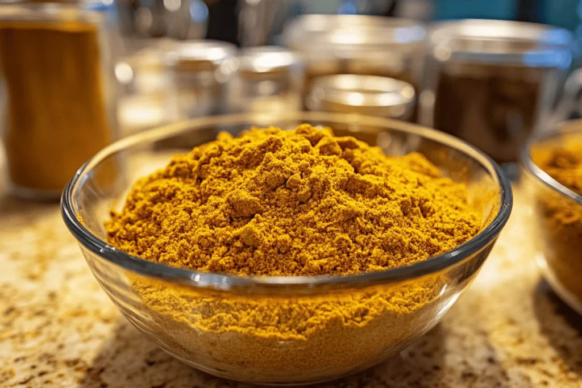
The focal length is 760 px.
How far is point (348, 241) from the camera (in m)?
0.275
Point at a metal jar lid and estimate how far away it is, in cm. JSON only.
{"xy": [502, 42], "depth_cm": 53.2}
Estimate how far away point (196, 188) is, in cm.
30.3
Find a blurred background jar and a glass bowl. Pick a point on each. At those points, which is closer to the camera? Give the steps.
Blurred background jar: pixel (493, 81), depth ≈ 47.4 cm
Glass bowl: pixel (282, 304), depth ≈ 24.9 cm
Depths: 24.9 < 47.4
Closer to the camera: glass bowl
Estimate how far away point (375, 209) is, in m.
0.285
